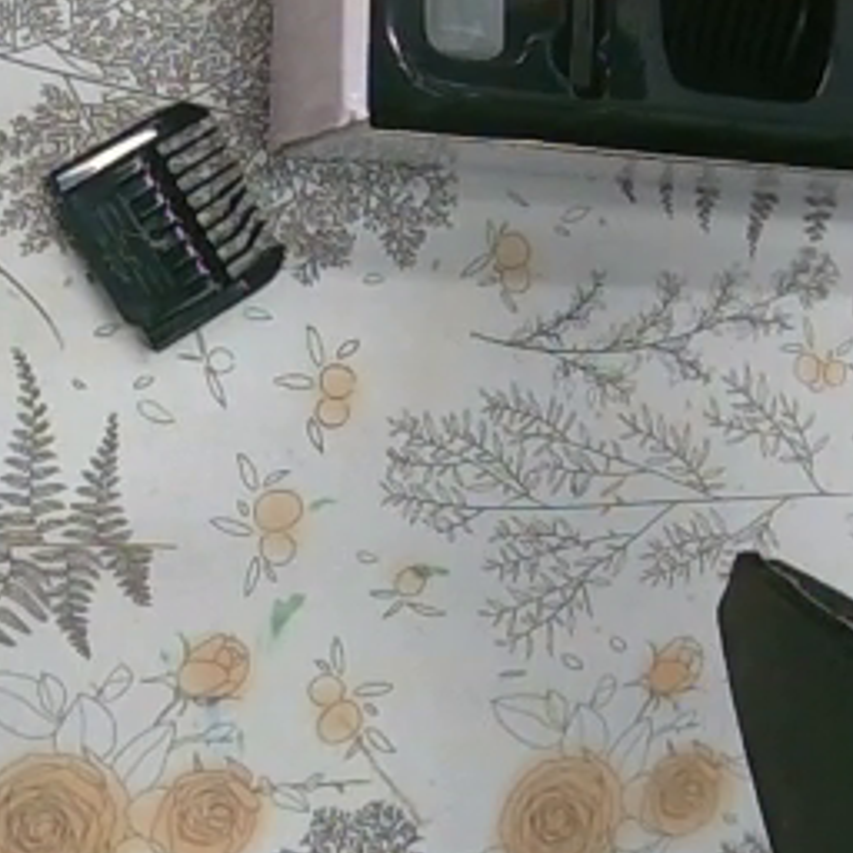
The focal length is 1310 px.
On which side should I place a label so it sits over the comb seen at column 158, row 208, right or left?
Left

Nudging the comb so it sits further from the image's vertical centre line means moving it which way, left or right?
Left

